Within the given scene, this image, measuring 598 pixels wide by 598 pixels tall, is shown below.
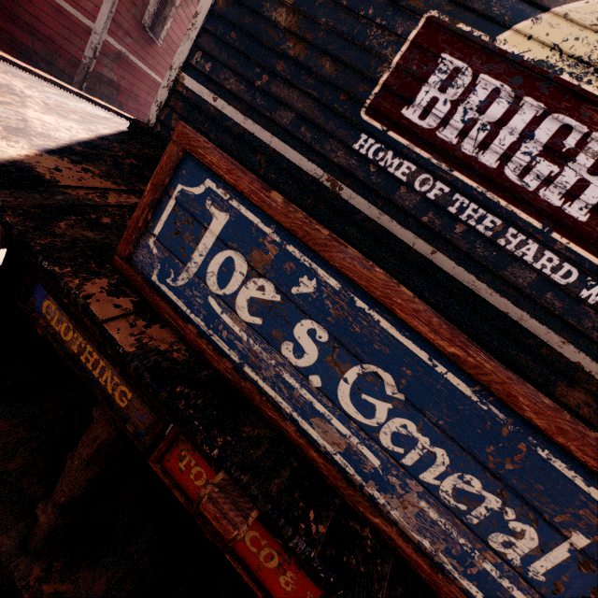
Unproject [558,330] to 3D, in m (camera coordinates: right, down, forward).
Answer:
(2.31, 0.28, 2.66)

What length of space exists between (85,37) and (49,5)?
861mm

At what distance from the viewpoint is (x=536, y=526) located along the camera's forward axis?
1104 millimetres

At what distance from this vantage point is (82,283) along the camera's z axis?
1535 mm

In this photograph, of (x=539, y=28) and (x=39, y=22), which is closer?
(x=539, y=28)

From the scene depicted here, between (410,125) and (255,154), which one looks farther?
(255,154)

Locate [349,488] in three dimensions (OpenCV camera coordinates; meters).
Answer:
(0.23, 0.84, 1.33)

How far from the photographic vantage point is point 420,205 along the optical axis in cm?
298

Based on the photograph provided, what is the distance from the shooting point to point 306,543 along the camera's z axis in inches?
44.5

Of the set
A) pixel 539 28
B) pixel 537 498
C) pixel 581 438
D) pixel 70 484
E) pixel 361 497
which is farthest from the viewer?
pixel 539 28

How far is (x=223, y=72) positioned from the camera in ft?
11.9

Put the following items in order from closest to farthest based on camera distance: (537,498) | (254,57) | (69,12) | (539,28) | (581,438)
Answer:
(581,438) < (537,498) < (539,28) < (254,57) < (69,12)

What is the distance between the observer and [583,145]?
251 cm

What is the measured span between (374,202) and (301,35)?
2.01 metres

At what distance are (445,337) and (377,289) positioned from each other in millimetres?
315

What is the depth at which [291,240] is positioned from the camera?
1360mm

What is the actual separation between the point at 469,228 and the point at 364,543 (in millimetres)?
2696

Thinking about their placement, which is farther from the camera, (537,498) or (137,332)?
(137,332)

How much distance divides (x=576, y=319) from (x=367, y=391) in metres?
2.51

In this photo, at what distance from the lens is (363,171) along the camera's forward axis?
315 centimetres

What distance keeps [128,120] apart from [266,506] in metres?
4.70

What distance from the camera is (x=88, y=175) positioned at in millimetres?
2371

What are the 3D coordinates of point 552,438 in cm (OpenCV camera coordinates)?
(89, 49, 105)
